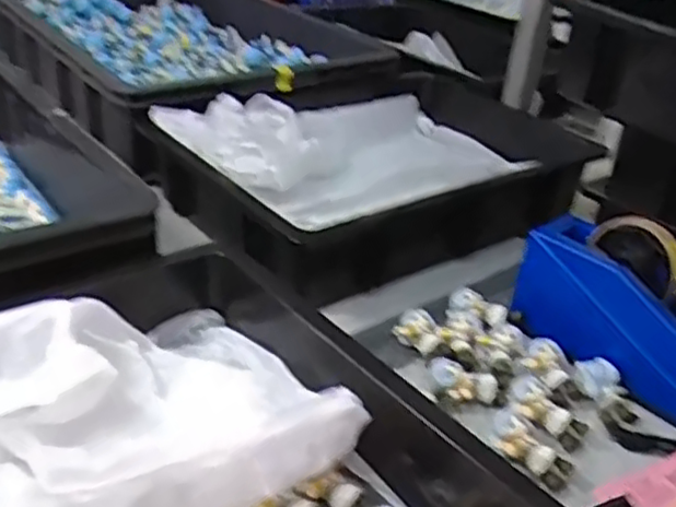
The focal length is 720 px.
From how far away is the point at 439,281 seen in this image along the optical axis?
730 mm

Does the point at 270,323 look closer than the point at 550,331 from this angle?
Yes

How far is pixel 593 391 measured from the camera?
21.80 inches

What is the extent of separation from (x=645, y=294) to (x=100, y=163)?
459 millimetres

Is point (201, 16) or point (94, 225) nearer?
point (94, 225)

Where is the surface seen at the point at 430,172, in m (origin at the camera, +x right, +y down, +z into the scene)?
(0.115, -0.101, 0.896)

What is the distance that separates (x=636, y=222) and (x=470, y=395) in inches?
7.43

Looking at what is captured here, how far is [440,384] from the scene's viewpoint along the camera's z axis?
0.553 m

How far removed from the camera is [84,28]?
1.047 meters

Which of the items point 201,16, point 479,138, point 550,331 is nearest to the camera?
point 550,331

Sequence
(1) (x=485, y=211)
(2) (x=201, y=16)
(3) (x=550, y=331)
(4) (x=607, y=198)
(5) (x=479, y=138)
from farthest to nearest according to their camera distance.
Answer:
(2) (x=201, y=16), (5) (x=479, y=138), (1) (x=485, y=211), (4) (x=607, y=198), (3) (x=550, y=331)

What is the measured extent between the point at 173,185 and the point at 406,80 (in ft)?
1.194

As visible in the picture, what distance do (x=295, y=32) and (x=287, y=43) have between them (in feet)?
0.069

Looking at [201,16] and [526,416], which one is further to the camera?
[201,16]

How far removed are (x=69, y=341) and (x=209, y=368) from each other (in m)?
0.093

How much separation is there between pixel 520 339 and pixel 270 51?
644mm

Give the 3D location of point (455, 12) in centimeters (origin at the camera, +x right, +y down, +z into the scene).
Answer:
(18.6, -38.2, 114.5)

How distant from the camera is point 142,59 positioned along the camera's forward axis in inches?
39.22

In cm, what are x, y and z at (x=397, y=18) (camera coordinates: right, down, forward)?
(10.2, -40.4, 123.8)

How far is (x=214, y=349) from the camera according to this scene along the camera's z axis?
1.797ft

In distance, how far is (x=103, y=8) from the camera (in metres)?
1.153

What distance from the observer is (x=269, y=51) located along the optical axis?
1.067m

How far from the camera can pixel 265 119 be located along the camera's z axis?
0.819 meters
